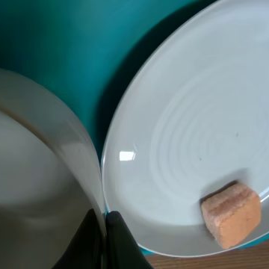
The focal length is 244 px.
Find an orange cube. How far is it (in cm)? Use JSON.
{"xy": [230, 213], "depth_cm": 17.0}
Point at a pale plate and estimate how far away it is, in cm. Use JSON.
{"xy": [223, 127], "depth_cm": 16.3}
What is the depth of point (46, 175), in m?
0.144
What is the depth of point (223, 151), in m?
0.172
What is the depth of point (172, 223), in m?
0.194
